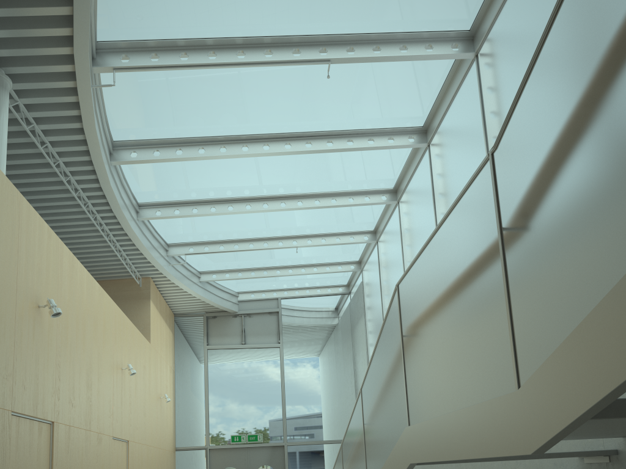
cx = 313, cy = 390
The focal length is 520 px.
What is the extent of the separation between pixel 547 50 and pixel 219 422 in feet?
40.1

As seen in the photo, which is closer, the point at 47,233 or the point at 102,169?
the point at 47,233

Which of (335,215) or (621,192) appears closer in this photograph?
(621,192)

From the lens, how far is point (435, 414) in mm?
2951

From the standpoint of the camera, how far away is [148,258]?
9621 mm

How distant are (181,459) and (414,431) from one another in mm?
10693

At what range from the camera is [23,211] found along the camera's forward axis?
4922 millimetres

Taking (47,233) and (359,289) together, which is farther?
(359,289)

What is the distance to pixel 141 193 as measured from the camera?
8356 millimetres

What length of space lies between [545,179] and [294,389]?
1202 centimetres

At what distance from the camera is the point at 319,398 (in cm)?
1372

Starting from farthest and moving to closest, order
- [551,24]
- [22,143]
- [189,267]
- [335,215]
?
[189,267]
[335,215]
[22,143]
[551,24]

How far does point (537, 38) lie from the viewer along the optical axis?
4626mm

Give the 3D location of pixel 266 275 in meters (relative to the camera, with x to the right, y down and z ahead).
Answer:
(-1.10, -2.71, 12.32)

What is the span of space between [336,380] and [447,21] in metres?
9.07

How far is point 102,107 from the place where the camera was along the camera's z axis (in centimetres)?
618

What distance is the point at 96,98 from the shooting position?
5.91 m

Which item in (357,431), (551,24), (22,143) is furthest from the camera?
(22,143)

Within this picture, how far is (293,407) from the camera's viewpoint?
536 inches

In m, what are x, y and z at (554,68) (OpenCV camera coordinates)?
(0.78, -1.04, 1.68)

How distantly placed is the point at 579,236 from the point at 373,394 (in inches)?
119

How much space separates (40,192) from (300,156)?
3.73m

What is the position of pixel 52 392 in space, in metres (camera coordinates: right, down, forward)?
(-2.74, 0.03, 5.47)
